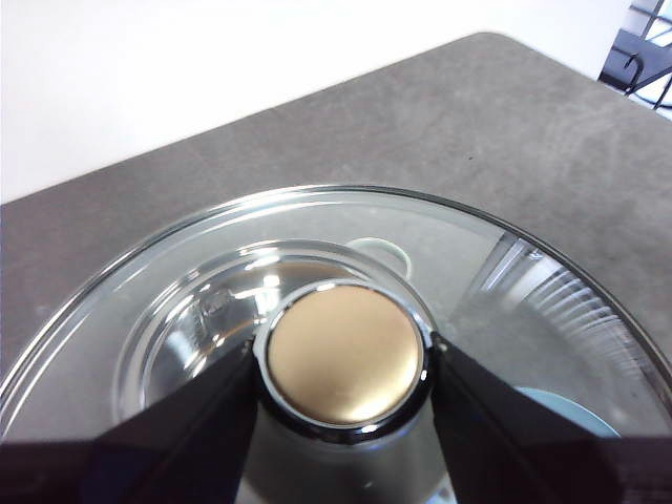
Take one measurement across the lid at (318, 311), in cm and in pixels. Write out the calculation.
Physical size ≈ 19.6 cm
Edge pixels: (57, 314), (622, 309)
Size in pixels = √((622 − 57)² + (314 − 309)²) = 565 px
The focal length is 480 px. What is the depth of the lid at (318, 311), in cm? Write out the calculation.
Depth = focal length × physical size ÷ size in pixels = 480 × 19.6 ÷ 565 = 16.7 cm
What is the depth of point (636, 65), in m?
1.635
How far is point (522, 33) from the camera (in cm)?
110.0
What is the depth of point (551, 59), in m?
0.920
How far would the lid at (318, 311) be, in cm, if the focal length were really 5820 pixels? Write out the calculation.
Depth = focal length × physical size ÷ size in pixels = 5820 × 19.6 ÷ 565 = 201.9 cm
